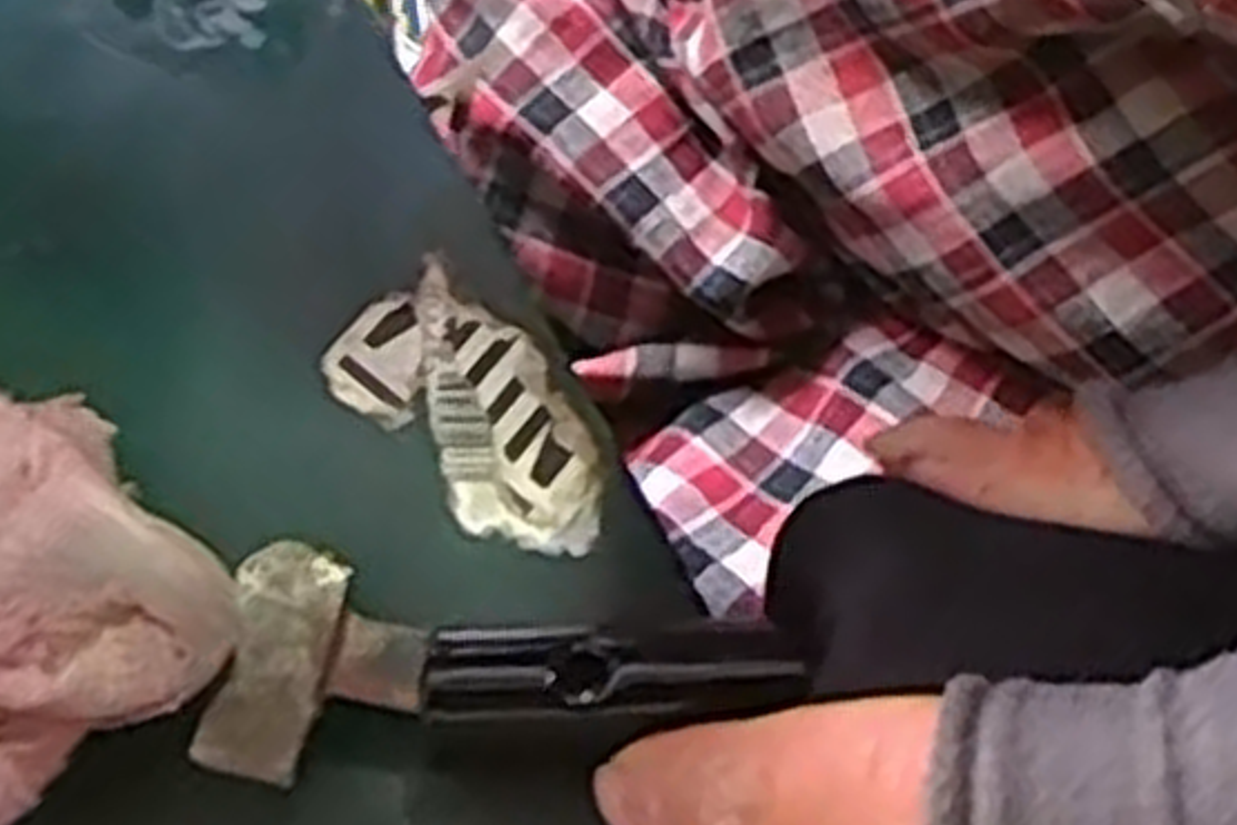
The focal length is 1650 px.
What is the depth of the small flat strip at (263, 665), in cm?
18.6
